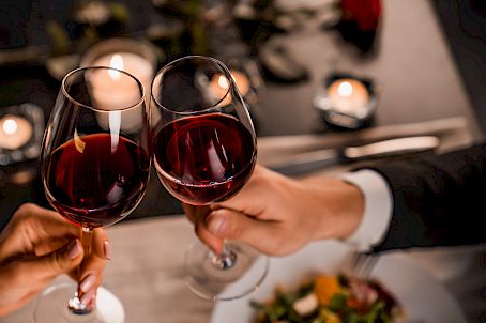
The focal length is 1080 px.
Prompt: i need the depth for the knife
[mm]
Response: 1102mm.

Prompt: Could you check if the wine glass at (91, 187) is closer to the camera than 400mm?
Response: No.

Prompt: Which has the lower depth value, the white shirt cuff or the point at (207, 77)?
Response: The point at (207, 77).

Prompt: Determine whether the point at (47, 81) is positioned farther from the camera than the point at (70, 286).
Response: Yes.

Prompt: Camera distance of the glass votive holder at (10, 134) in mm?
Response: 1104mm.

Prompt: Compute the depth of the point at (215, 50) in camera coordinates. [mm]
Response: 1200mm.

Prompt: What's the spatial distance between the white shirt cuff at (371, 209) and the knife at (355, 155) in mm?
Response: 94mm.

